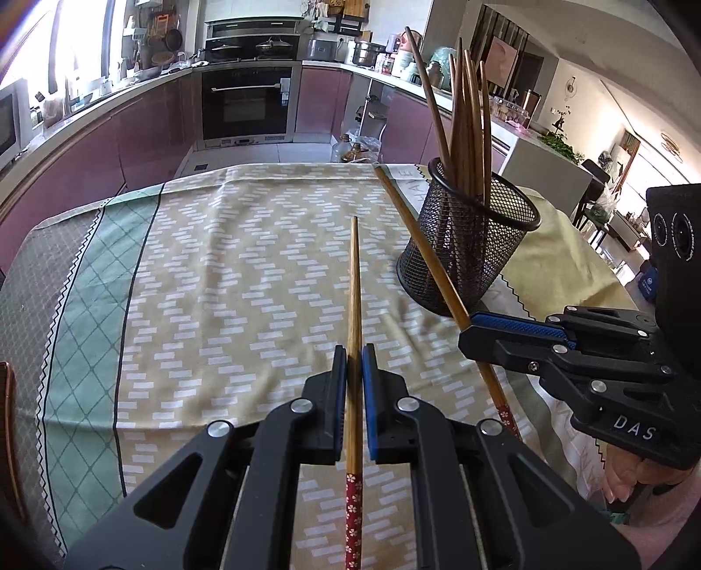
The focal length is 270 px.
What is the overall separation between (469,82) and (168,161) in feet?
5.97

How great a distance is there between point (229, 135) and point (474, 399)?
2.52 m

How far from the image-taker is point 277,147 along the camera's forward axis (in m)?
2.05

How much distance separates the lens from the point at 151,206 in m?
0.23

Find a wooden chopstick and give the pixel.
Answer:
[354,281]

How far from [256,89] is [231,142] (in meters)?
0.53

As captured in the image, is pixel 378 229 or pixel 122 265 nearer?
pixel 122 265

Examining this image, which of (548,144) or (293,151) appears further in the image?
(293,151)

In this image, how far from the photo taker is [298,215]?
259 millimetres

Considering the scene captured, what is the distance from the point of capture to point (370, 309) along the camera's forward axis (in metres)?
0.20

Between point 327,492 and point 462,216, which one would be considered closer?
point 327,492

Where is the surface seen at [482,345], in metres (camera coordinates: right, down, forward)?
(0.062, 0.029, 0.116)

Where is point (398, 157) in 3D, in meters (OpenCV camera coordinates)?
(0.224, -0.624, 1.215)

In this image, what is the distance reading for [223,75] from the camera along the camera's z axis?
1.47 meters

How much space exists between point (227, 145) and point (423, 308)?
2.45m

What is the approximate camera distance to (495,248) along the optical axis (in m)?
0.16

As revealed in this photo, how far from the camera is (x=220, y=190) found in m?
0.26

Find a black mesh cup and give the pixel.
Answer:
[469,259]

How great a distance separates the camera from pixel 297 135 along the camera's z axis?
6.995 ft
